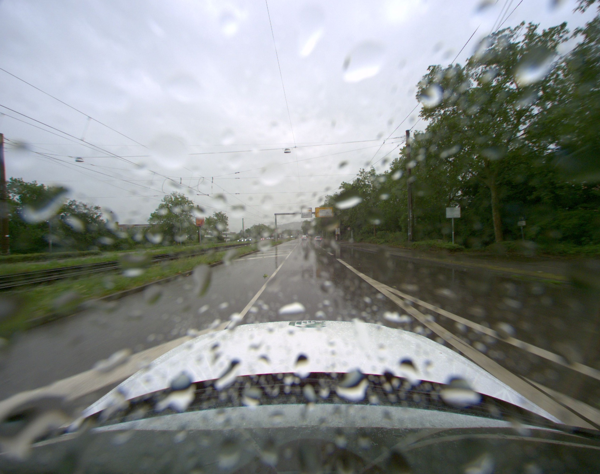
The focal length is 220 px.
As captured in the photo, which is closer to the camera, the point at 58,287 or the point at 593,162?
the point at 58,287

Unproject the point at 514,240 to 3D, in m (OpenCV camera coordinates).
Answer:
(16.44, 0.39, 17.60)

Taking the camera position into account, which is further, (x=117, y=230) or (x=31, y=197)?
(x=117, y=230)

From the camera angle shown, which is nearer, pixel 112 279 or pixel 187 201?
pixel 112 279

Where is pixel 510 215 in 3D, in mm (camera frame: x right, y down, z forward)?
(18157, -1745, 19725)

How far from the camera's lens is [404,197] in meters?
33.1

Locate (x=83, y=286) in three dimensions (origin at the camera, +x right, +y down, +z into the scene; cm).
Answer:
(-514, 116, 523)

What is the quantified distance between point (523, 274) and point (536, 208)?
24.3m

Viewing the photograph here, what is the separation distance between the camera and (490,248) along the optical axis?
19775 millimetres

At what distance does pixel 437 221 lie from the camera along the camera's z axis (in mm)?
42497

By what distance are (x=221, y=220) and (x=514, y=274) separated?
80.9 meters

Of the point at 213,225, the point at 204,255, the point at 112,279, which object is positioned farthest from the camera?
the point at 213,225

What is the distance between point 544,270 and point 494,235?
45.7ft

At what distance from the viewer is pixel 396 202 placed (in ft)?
145

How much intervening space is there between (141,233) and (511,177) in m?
69.2

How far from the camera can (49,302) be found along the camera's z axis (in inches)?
177

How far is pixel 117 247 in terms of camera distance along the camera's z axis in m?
43.8

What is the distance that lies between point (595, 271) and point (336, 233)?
48.6 meters

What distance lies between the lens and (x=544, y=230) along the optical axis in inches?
585

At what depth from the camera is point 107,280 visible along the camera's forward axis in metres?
6.28

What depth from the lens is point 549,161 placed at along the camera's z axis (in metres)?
15.8

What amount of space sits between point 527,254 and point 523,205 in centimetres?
1128

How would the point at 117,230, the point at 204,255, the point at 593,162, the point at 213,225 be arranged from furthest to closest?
the point at 213,225
the point at 117,230
the point at 593,162
the point at 204,255
